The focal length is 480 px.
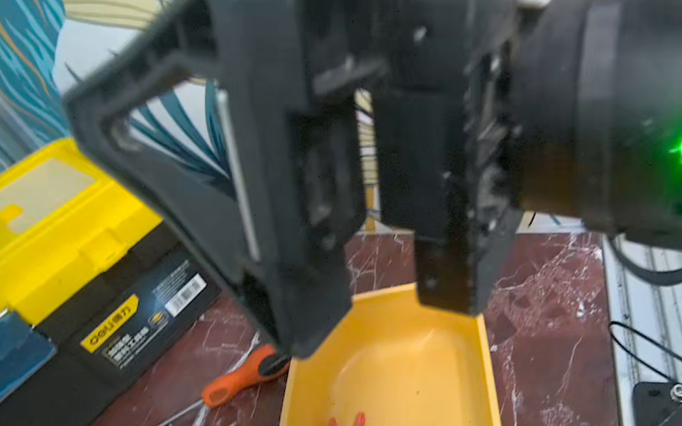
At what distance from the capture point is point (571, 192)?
9.5 cm

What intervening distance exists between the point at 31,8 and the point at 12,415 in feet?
1.221

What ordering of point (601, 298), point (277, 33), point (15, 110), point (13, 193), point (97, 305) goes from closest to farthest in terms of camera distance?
point (277, 33)
point (601, 298)
point (97, 305)
point (13, 193)
point (15, 110)

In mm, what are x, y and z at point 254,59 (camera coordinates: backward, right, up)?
(-70, -11, 20)

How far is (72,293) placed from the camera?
47.0cm

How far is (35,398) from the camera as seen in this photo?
48.5 centimetres

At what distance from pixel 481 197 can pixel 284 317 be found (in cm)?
4.1

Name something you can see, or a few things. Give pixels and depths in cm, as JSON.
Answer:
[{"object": "yellow tray", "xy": [441, 368], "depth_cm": 43.7}]

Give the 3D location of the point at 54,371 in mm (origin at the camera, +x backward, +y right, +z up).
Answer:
(-490, -235, -126)

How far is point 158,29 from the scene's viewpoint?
0.292ft

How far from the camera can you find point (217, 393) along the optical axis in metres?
0.499

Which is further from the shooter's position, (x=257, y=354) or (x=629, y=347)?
(x=257, y=354)

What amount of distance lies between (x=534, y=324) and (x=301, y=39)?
0.431 m

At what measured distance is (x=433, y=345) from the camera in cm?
45.3

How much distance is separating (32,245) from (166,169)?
38.7cm

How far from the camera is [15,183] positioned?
539mm

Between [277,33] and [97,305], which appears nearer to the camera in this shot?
[277,33]

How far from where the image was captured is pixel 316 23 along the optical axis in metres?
0.069
